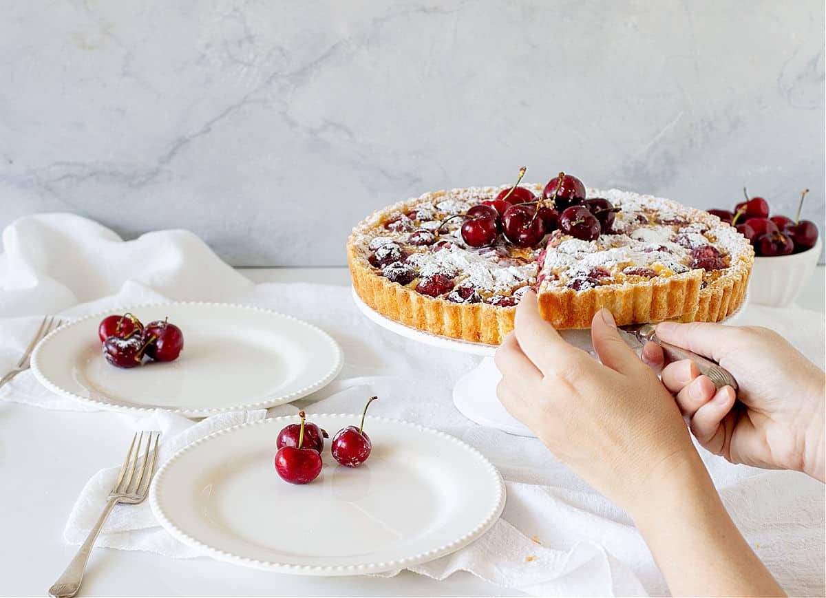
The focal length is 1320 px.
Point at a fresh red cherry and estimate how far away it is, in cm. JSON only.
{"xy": [298, 460], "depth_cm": 80.2}
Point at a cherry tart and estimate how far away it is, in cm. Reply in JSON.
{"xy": [552, 261], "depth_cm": 89.1}
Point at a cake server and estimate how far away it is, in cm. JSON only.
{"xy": [676, 354], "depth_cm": 79.0}
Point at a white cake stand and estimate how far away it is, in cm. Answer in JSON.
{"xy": [482, 375], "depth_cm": 96.5}
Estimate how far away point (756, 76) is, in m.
1.227
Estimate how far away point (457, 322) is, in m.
0.865
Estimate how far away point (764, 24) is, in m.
1.203
